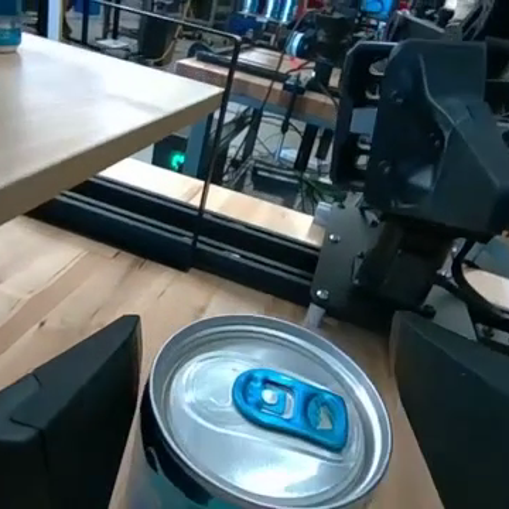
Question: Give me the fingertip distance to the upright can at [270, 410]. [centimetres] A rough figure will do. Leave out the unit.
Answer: 2

